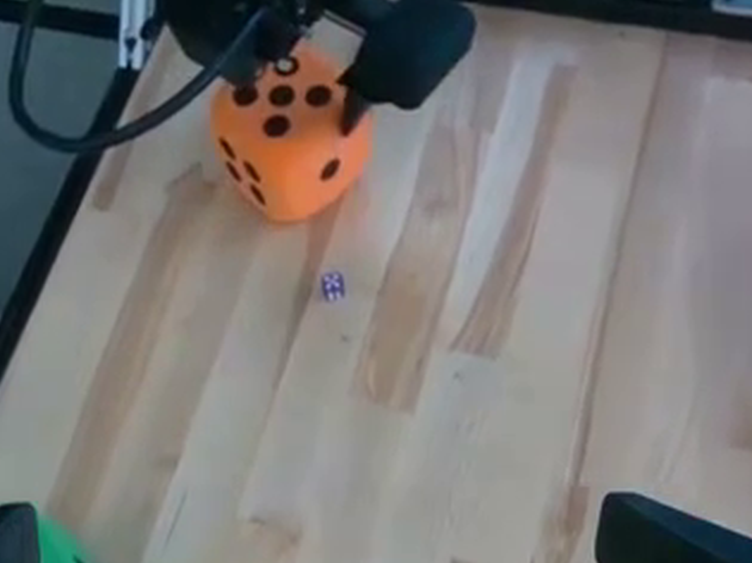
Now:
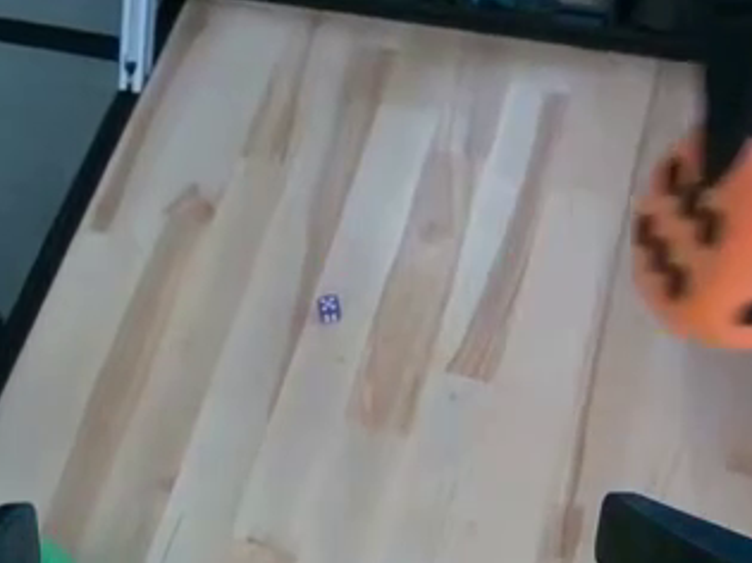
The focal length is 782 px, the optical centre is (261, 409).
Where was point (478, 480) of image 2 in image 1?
[483, 458]
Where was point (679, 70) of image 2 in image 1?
[687, 41]
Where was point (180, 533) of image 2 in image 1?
[184, 512]
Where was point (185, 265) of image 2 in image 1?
[187, 244]
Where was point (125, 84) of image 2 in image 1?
[125, 61]
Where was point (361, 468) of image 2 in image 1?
[365, 447]
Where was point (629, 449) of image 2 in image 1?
[635, 425]
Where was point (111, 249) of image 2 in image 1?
[112, 228]
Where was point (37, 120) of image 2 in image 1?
[37, 100]
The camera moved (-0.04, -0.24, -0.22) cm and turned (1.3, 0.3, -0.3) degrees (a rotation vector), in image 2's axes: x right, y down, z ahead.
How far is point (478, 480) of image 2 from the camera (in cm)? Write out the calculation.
In image 1: (483, 458)
Lens distortion: small
Corrected for the turn = (483, 458) rotated by (-1.3, -0.3, 0.3) degrees = (479, 477)
Parallax in y = 477 - 480 = -3 px, too small to triangulate
Depth ≈ 47.3 cm
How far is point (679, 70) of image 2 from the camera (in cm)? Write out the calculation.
In image 1: (687, 41)
Lens distortion: small
Corrected for the turn = (687, 41) rotated by (-1.3, -0.3, 0.3) degrees = (679, 66)
Parallax in y = 66 - 70 = -4 px, too small to triangulate
Depth ≈ 55.7 cm
